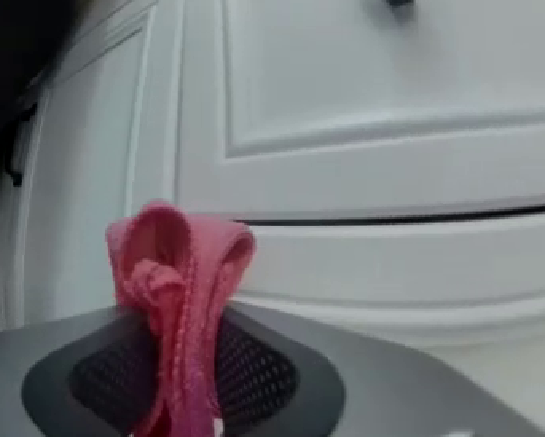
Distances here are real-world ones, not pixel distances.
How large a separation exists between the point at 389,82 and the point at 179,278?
121 millimetres

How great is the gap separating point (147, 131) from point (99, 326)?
0.403ft

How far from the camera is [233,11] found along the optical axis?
12.0 cm

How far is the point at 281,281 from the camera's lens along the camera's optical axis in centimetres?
11.0

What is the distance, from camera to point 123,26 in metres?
0.151

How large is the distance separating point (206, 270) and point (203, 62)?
12.2 centimetres

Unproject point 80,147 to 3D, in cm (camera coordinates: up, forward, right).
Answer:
(6.1, 16.4, -17.1)

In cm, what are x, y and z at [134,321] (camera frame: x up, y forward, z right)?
(-3.9, 7.5, -4.6)

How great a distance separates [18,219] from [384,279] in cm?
37.4

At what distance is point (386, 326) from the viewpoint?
0.098 metres

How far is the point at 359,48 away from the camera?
0.343 ft

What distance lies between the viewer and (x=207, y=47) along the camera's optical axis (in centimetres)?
12.4

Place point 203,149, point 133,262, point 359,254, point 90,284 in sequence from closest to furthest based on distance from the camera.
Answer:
point 133,262 < point 359,254 < point 203,149 < point 90,284

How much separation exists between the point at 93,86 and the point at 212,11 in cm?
14.1

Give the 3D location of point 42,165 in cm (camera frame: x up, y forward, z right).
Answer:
(5.4, 18.8, -26.0)

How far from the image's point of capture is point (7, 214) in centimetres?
21.3

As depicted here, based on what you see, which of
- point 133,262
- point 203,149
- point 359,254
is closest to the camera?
point 133,262

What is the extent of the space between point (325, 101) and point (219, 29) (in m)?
0.086

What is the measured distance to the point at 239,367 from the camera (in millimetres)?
87

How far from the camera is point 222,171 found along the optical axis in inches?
4.72

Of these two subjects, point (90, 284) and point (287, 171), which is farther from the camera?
point (90, 284)

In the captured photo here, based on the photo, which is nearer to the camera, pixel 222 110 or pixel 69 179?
pixel 222 110
